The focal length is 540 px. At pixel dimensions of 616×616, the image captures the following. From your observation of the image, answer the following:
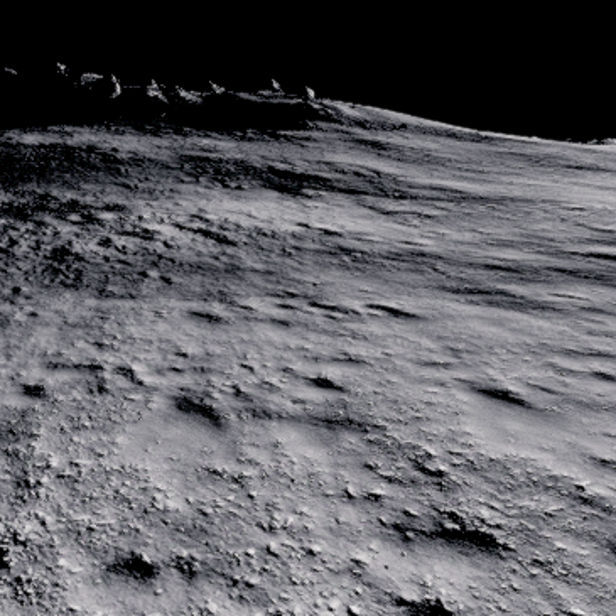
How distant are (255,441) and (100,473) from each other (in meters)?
1.75

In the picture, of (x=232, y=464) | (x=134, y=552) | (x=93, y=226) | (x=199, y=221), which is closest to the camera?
(x=134, y=552)

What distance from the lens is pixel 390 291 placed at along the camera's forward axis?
13327mm

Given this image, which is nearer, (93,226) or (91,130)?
(93,226)

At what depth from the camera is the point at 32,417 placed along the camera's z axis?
6.44 m

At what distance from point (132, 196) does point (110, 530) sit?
24.5m

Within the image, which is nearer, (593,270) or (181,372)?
(181,372)

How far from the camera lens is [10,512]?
4.72 metres

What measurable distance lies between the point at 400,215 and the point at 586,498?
20.5m

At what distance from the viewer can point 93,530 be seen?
4577 millimetres

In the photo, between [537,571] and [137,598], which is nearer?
[137,598]

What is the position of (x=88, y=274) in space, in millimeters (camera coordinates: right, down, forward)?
(-5864, -914, 13663)

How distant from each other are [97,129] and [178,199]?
97.2 feet

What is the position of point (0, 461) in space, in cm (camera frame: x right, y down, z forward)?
(-334, 167, 548)

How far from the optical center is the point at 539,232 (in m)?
22.0

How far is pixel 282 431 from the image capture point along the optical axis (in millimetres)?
6475

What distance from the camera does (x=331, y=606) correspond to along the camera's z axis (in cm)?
403

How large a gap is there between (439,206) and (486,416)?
71.2 feet

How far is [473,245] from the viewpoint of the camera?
19.4 meters

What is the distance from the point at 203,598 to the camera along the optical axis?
3990 millimetres

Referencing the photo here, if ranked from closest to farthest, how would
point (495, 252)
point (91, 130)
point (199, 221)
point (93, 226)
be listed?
1. point (495, 252)
2. point (93, 226)
3. point (199, 221)
4. point (91, 130)

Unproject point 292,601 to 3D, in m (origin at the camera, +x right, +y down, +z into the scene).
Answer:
(-0.14, 2.15, 4.04)

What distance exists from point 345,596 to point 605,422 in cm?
451
